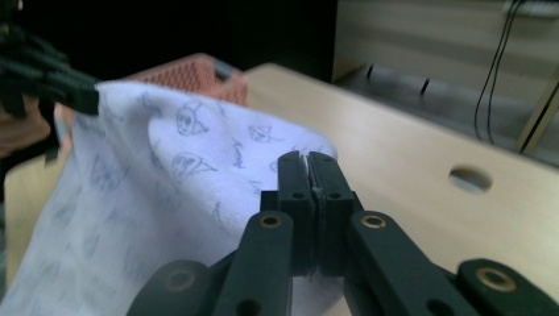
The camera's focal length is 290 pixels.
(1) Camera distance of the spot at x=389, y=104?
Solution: The camera is 1764 mm from the spot at x=389, y=104.
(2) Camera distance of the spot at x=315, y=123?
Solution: The camera is 522 mm from the spot at x=315, y=123.
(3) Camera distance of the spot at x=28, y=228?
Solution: The camera is 396 mm from the spot at x=28, y=228.
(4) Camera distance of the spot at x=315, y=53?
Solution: The camera is 1419 mm from the spot at x=315, y=53.
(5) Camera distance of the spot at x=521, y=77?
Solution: The camera is 1171 mm from the spot at x=521, y=77.
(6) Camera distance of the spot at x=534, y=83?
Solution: The camera is 1152 mm from the spot at x=534, y=83.
